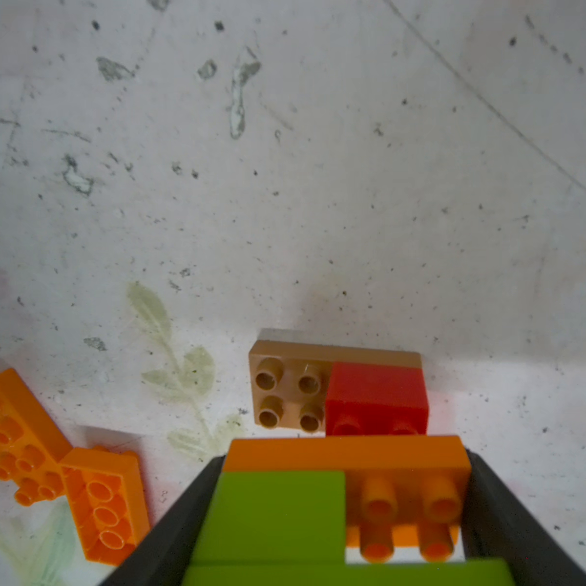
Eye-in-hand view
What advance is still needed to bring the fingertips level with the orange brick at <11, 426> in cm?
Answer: 4.2 cm.
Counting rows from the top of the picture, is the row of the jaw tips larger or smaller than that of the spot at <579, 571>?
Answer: Smaller.
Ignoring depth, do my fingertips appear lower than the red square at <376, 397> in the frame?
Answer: Yes.
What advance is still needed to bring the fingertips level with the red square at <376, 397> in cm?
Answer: 1.4 cm.
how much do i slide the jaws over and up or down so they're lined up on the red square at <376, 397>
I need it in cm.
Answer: 1.0 cm right; 1.4 cm up.
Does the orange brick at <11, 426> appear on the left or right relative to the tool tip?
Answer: Left.
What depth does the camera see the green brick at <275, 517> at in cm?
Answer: 7.3 cm.
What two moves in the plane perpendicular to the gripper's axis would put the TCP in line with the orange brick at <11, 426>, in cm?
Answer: 15.0 cm left; 3.1 cm down.
